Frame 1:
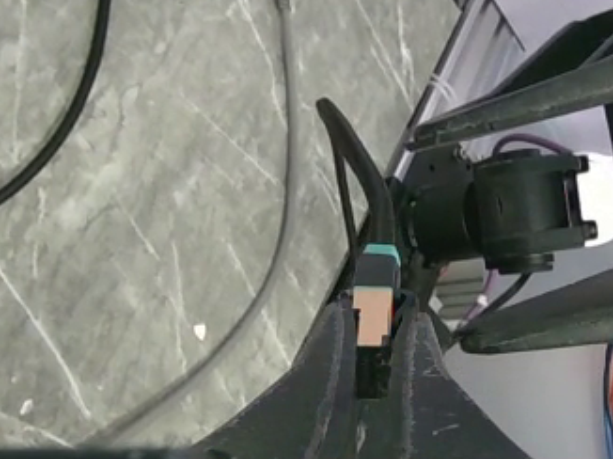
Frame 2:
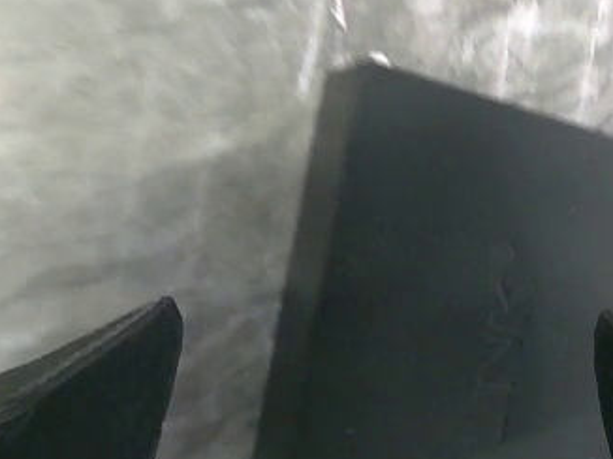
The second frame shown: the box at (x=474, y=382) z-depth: 17.2 centimetres.
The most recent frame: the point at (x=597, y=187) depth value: 18.0 centimetres.
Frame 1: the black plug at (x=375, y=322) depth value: 13.1 centimetres.
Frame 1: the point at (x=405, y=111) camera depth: 62.4 centimetres.
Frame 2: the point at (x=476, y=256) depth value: 17.0 centimetres.
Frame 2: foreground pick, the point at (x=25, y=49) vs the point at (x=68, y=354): The point at (x=68, y=354).
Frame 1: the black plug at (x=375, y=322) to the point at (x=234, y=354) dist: 34.8 centimetres.
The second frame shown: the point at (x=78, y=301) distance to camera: 16.8 centimetres.
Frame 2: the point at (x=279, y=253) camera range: 18.1 centimetres.
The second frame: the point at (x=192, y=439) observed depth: 17.8 centimetres.
